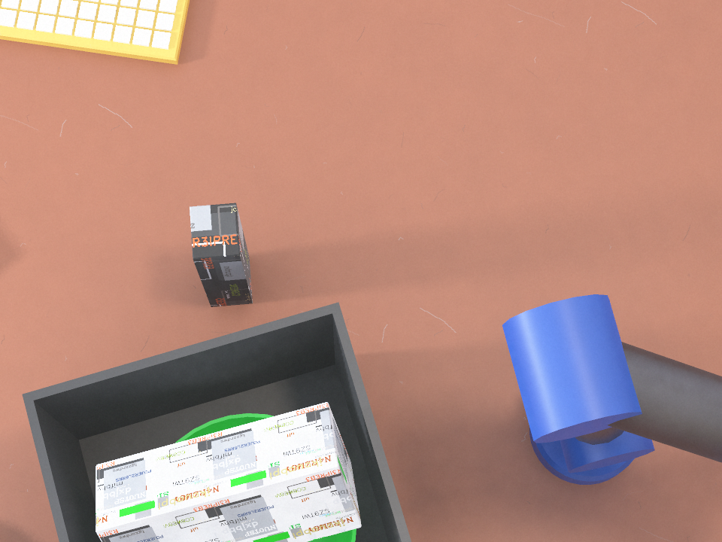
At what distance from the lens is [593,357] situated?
1080 mm

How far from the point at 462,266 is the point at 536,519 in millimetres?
246

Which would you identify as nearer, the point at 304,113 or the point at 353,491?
the point at 353,491

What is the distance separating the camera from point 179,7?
5.168 ft

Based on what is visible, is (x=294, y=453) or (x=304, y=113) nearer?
(x=294, y=453)

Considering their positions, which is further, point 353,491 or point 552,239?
point 552,239

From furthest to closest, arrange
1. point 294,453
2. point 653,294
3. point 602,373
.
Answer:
point 653,294, point 294,453, point 602,373

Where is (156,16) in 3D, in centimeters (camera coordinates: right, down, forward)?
(-19.9, -24.7, 157.3)

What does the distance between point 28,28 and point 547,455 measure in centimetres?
64.4

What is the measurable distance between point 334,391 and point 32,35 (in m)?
0.455

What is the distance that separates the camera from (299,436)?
1239mm

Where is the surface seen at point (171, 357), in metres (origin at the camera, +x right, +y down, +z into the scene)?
(-0.150, 0.068, 1.281)

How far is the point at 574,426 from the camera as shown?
1.079 m

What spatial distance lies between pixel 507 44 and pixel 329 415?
1.646ft

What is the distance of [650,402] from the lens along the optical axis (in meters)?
1.103

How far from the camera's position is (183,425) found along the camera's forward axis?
1486 mm

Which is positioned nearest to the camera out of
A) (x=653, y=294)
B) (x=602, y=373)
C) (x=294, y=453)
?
(x=602, y=373)

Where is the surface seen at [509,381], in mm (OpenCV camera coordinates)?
(138, 102, 1501)

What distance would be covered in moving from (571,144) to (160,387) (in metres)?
0.473

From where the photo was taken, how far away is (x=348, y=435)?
58.46 inches

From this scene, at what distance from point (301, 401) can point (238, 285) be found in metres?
0.129

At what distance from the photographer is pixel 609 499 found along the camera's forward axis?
4.839ft

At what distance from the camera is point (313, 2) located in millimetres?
1592
